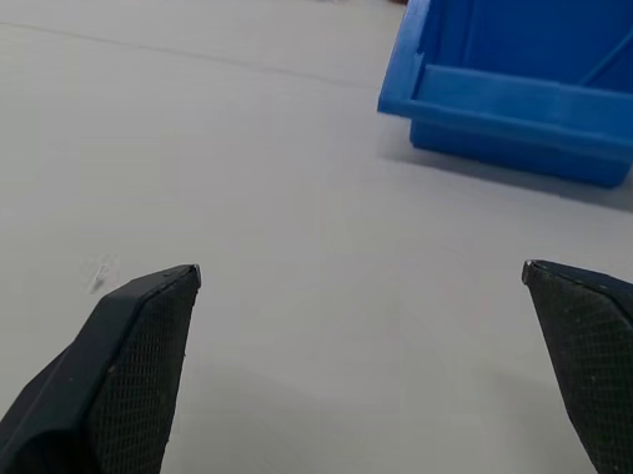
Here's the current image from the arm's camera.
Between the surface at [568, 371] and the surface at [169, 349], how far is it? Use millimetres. roughly 69 millimetres
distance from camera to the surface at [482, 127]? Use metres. Estimated at 0.216 metres.
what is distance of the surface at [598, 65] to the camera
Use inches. I'd estimate 11.6 inches.
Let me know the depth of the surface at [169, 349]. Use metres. 0.082 metres from the camera.
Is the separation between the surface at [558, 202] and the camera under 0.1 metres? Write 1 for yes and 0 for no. 0
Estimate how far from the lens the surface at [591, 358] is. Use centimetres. Maybe 7.9 centimetres.
